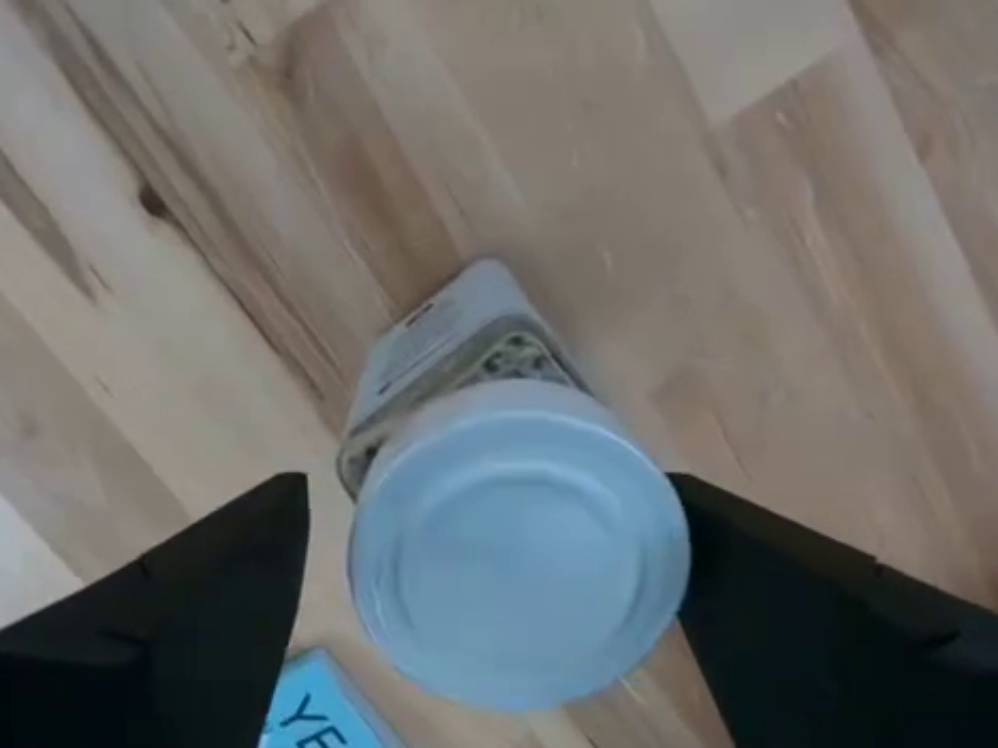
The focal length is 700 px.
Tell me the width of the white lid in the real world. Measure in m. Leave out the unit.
0.043
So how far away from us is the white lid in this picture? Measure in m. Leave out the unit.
0.088
